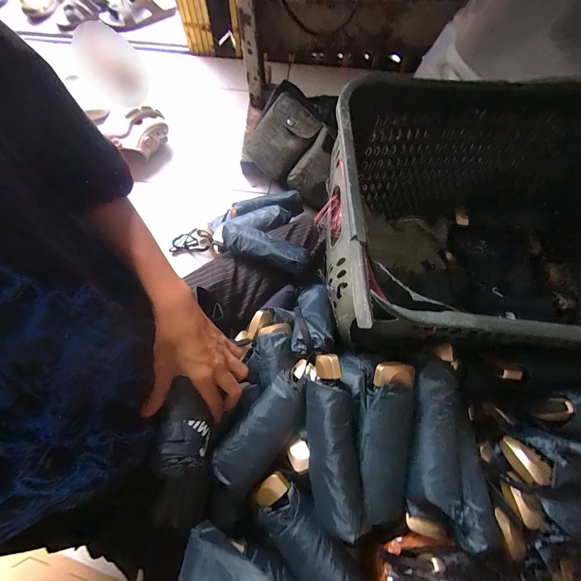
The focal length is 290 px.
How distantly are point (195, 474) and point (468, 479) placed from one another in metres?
0.32

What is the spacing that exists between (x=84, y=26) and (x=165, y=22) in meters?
0.31

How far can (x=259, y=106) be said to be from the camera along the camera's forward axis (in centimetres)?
79.6

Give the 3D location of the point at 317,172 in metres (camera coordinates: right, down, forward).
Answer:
(0.061, -0.269, 0.656)

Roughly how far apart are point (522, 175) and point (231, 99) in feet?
2.86

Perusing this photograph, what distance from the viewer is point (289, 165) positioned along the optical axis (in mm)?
686

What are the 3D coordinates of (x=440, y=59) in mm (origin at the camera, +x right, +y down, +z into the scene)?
(301, -464, 579)

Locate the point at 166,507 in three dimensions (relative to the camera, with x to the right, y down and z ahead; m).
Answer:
(-0.155, 0.271, 0.359)

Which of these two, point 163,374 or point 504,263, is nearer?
point 163,374

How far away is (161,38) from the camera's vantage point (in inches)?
38.44

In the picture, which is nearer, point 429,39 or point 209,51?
point 429,39

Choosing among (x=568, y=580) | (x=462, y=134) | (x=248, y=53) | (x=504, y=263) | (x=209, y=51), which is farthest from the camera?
(x=209, y=51)

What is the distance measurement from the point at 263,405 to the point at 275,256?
0.25m

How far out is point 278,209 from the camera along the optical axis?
608 mm

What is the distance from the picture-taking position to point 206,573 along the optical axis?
9.73 inches

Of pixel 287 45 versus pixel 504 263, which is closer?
pixel 504 263

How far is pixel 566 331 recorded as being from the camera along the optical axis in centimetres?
29.2

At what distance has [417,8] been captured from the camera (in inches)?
20.75

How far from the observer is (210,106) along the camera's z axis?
1.01m

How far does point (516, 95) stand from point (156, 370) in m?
0.64

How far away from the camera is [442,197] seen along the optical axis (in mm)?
616

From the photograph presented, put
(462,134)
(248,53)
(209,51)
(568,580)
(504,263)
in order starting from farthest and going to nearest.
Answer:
(209,51) → (248,53) → (504,263) → (462,134) → (568,580)

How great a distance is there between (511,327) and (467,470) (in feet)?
0.56
